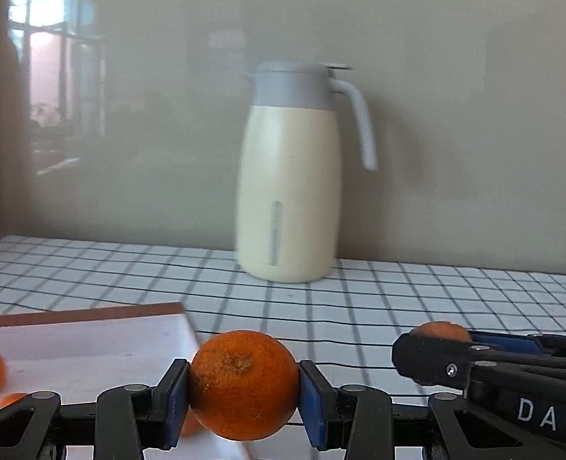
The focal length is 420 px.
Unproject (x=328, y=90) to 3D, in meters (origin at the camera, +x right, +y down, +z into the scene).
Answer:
(0.057, -0.170, 0.486)

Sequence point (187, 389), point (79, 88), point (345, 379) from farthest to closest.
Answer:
point (79, 88) → point (345, 379) → point (187, 389)

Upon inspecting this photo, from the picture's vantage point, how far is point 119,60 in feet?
1.932

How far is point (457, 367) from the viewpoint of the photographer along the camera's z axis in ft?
0.441

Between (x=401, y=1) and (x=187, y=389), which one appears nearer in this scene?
(x=187, y=389)

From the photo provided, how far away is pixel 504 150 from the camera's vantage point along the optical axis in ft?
1.968

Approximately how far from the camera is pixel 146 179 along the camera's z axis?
24.94 inches

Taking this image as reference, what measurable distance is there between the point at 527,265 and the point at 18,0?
101.2cm

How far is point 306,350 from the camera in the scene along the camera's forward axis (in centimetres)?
38.0

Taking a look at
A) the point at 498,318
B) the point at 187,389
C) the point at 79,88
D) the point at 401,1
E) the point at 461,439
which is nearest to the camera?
the point at 461,439

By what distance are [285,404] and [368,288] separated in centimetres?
41.5

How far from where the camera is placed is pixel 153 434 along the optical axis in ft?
0.302

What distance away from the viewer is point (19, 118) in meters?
0.612

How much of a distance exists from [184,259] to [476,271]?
44.3 cm

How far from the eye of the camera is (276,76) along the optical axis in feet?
1.546

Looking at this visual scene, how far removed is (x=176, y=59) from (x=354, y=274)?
41.2cm

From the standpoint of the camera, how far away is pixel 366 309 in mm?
469

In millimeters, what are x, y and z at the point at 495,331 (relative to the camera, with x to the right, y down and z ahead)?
(248, 110, 429)

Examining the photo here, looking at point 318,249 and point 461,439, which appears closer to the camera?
point 461,439

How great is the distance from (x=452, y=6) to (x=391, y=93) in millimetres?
185

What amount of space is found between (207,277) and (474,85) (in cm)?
49.4

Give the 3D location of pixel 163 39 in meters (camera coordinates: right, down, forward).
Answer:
(-0.176, -0.299, 0.580)
